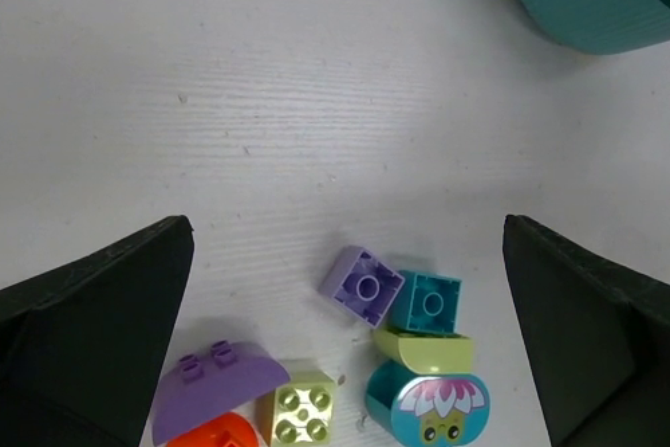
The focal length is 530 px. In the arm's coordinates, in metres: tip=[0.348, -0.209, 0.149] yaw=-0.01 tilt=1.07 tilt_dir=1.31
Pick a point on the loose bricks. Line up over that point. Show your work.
Loose bricks: at (363, 285)
Spot straight below the gripper: (243, 231)
Error right in the picture ~ 0.063 m
Error up in the picture ~ -0.029 m
Picture right, in the arm's axes = (cos(yaw), sin(yaw)) = (cos(-0.01), sin(-0.01)) = (1.000, -0.010)
Picture up, in the arm's axes = (-sin(yaw), cos(yaw)) = (0.010, 1.000)
Move = error right * picture right + error up * picture up = 0.063 * (1.000, -0.010) + (-0.029) * (0.010, 1.000) = (0.063, -0.030) m
Goal = tip + move = (0.348, -0.209) + (0.063, -0.030) = (0.411, -0.239) m
Distance to move = sqrt(0.063**2 + (-0.030)**2) = 0.070 m
Lined up to begin with (within 0.02 m)? 0.070 >= 0.02, so no
